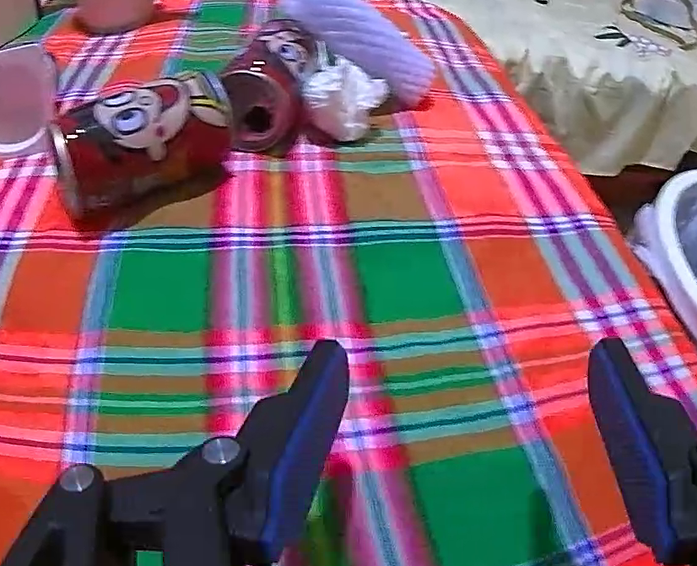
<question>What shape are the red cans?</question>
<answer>The red cans are cylindrical.</answer>
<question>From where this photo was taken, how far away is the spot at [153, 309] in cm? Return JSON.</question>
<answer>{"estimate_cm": 19.8}</answer>
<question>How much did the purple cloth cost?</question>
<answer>Can't tell from the photo.</answer>
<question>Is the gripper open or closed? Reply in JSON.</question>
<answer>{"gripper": "open"}</answer>
